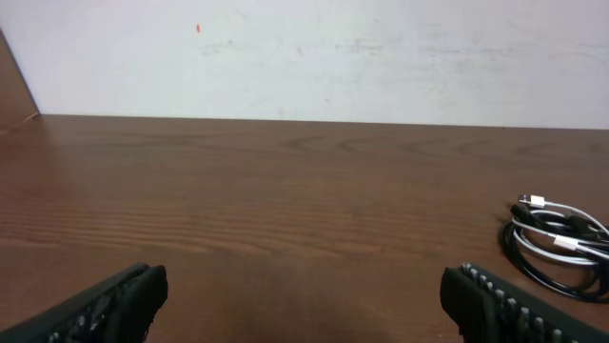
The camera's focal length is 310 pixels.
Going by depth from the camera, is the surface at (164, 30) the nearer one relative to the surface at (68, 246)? No
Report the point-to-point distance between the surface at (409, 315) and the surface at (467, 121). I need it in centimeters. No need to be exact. 47 centimetres
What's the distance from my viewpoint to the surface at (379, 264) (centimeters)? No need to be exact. 31 centimetres
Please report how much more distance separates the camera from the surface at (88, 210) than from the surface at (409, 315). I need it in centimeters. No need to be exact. 11 centimetres
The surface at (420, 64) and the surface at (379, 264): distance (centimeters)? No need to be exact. 39 centimetres
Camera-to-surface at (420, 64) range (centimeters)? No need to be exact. 55 centimetres
